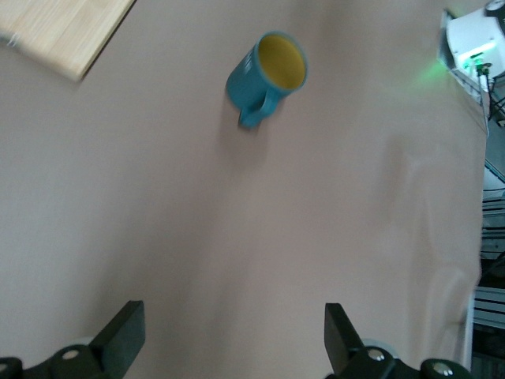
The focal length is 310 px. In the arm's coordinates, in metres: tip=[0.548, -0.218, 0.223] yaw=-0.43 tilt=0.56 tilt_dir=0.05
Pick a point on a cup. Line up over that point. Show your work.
Cup: pixel (278, 73)
Spot straight below the gripper: (153, 273)
Error right in the picture ≈ 0.157 m
Error up in the picture ≈ 0.278 m
Picture right, in the arm's axes = (cos(yaw), sin(yaw)) = (cos(-0.43), sin(-0.43)) = (0.909, -0.417)
Picture up, in the arm's axes = (-sin(yaw), cos(yaw)) = (0.417, 0.909)
Move = error right × picture right + error up × picture up = 0.157 × (0.909, -0.417) + 0.278 × (0.417, 0.909) = (0.259, 0.187) m
Goal = tip + move = (0.548, -0.218) + (0.259, 0.187) = (0.807, -0.031) m
Distance to move = √(0.259² + 0.187²) = 0.319 m
Lined up to begin with (within 0.02 m)? 0.319 ≥ 0.02, so no
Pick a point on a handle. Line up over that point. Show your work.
Handle: pixel (249, 118)
Spot straight below the gripper: (153, 273)
Error right in the picture ≈ 0.117 m
Error up in the picture ≈ 0.205 m
Picture right, in the arm's axes = (cos(yaw), sin(yaw)) = (cos(-0.43), sin(-0.43)) = (0.909, -0.417)
Picture up, in the arm's axes = (-sin(yaw), cos(yaw)) = (0.417, 0.909)
Move = error right × picture right + error up × picture up = 0.117 × (0.909, -0.417) + 0.205 × (0.417, 0.909) = (0.192, 0.138) m
Goal = tip + move = (0.548, -0.218) + (0.192, 0.138) = (0.740, -0.080) m
Distance to move = √(0.192² + 0.138²) = 0.236 m
Lined up to begin with (within 0.02 m)? 0.236 ≥ 0.02, so no
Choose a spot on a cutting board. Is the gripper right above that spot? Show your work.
Cutting board: pixel (64, 33)
Spot straight below the gripper: (153, 273)
Error right in the picture ≈ -0.110 m
Error up in the picture ≈ 0.272 m
Picture right, in the arm's axes = (cos(yaw), sin(yaw)) = (cos(-0.43), sin(-0.43)) = (0.909, -0.417)
Picture up, in the arm's axes = (-sin(yaw), cos(yaw)) = (0.417, 0.909)
Move = error right × picture right + error up × picture up = -0.110 × (0.909, -0.417) + 0.272 × (0.417, 0.909) = (0.013, 0.293) m
Goal = tip + move = (0.548, -0.218) + (0.013, 0.293) = (0.561, 0.075) m
Distance to move = √(0.013² + 0.293²) = 0.293 m
Lined up (within 0.02 m)? 0.293 ≥ 0.02, so no
